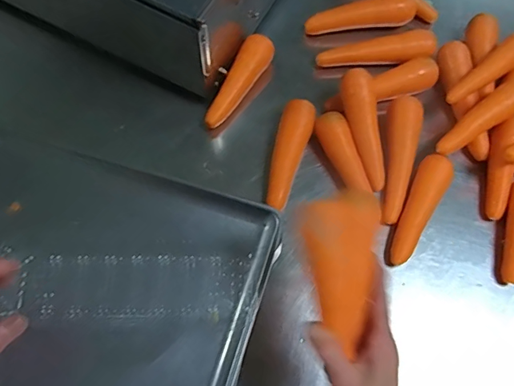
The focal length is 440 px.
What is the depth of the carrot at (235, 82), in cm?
64.2
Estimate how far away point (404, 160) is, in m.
0.601
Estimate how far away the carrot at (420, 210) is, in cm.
59.9
